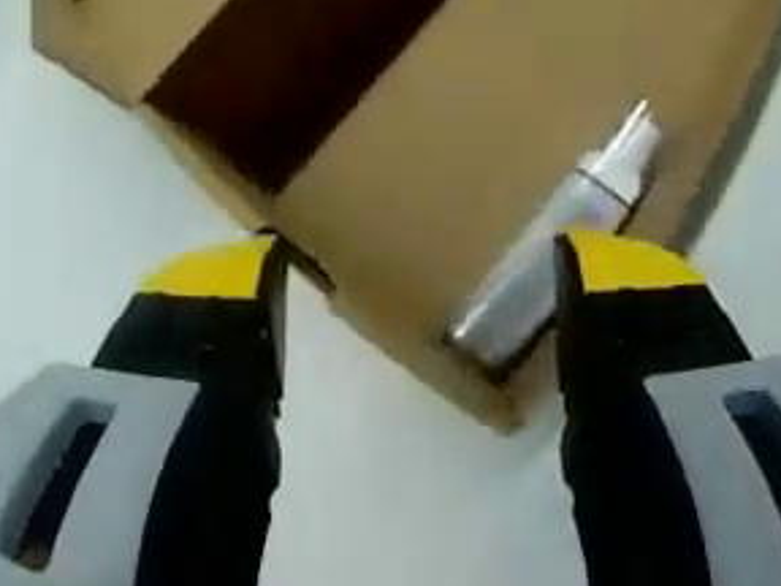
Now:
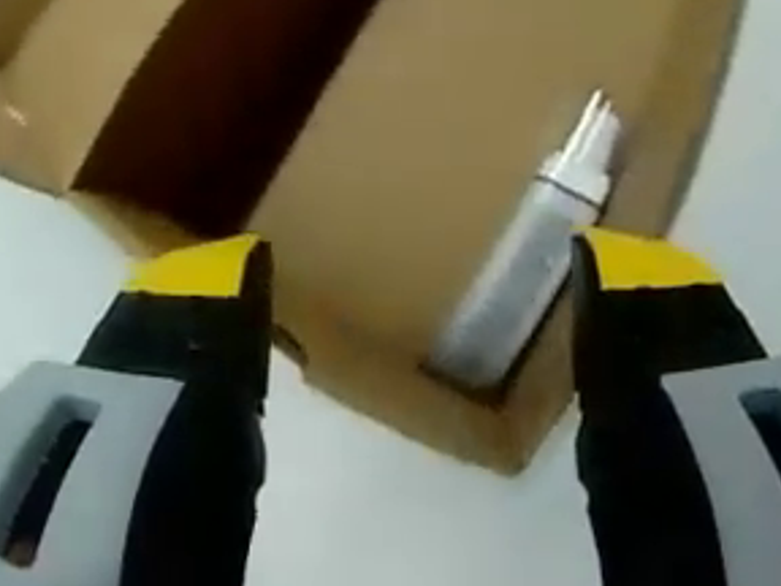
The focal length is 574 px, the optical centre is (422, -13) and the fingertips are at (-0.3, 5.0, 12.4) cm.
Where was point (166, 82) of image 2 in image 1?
[244, 26]
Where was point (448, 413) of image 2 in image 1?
[462, 378]
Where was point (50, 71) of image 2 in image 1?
[128, 7]
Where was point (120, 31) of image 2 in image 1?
out of view
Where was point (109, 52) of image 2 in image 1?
[186, 0]
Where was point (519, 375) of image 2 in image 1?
[529, 355]
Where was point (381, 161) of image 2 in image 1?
[432, 138]
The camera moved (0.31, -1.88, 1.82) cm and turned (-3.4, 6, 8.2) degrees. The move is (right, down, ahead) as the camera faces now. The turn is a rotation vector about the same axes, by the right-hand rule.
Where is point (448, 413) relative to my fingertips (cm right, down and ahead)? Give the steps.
In image 1: (462, 378)
Lens distortion: too large to triangulate
Estimated depth: about 13.2 cm
Right of the camera: about 0.7 cm
Down from the camera: about 12.3 cm
From the fingertips = (right, down, depth) - fingertips = (0.7, 12.3, 13.2) - (-0.3, 5.0, 12.4) = (1.0, 7.3, 0.8) cm
Between the fingers? no
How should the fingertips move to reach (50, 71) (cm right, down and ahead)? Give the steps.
In image 1: (128, 7)
Lens distortion: too large to triangulate
Estimated depth: about 19.7 cm
Right of the camera: about -15.2 cm
Down from the camera: about 3.5 cm
From the fingertips = (right, down, depth) - fingertips = (-15.2, 3.5, 19.7) - (-0.3, 5.0, 12.4) = (-14.9, -1.5, 7.3) cm
Between the fingers? no
